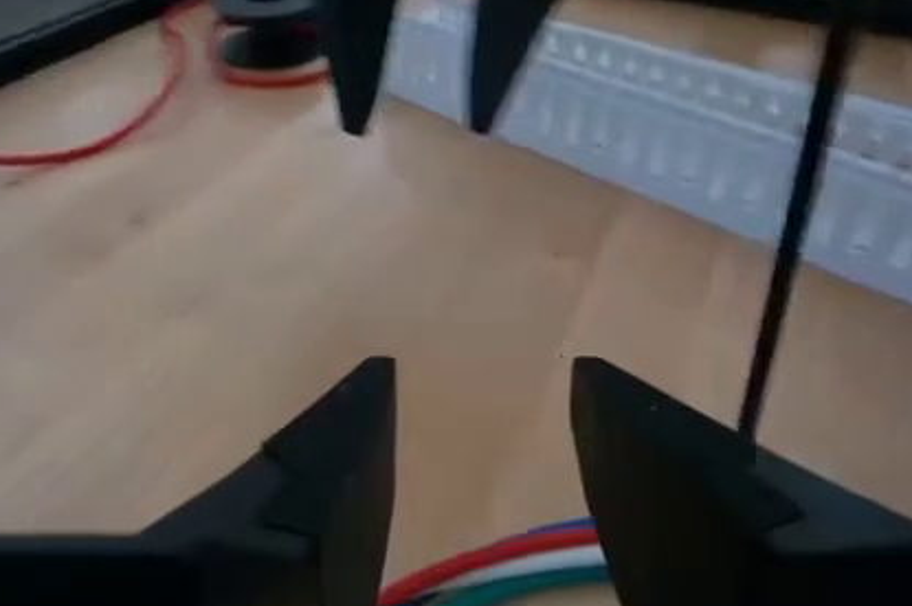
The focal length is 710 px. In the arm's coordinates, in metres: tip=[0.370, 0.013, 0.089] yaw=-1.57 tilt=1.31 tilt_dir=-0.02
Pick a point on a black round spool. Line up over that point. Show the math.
Black round spool: at (251, 3)
Spot straight below the gripper: below the image
Error right in the image ≈ -0.113 m
Error up in the image ≈ 0.356 m
Image right, in the arm's axes = (cos(yaw), sin(yaw)) = (cos(-1.57), sin(-1.57)) = (0.001, -1.000)
Image up, in the arm's axes = (-sin(yaw), cos(yaw)) = (1.000, 0.001)
Move = error right · image right + error up · image up = -0.113 · (0.001, -1.000) + 0.356 · (1.000, 0.001) = (0.356, 0.113) m
New position = tip + move = (0.370, 0.013) + (0.356, 0.113) = (0.726, 0.126) m
Distance to move = √(0.356² + 0.113²) = 0.374 m
Lined up before moving (within 0.02 m)? 0.374 ≥ 0.02, so no
